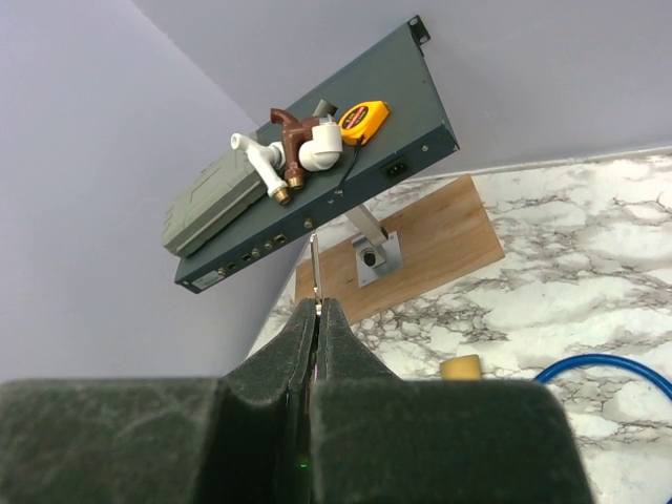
further back: the surface at (x=364, y=459) or the surface at (x=427, y=109): the surface at (x=427, y=109)
straight-line distance the surface at (x=603, y=466) to the surface at (x=76, y=278): 832 mm
farther from lens, the surface at (x=437, y=72) or the surface at (x=164, y=300): the surface at (x=164, y=300)
Euclidean the surface at (x=437, y=72)–the surface at (x=427, y=109): 266 mm
the surface at (x=423, y=106) depth (from camera): 469 mm
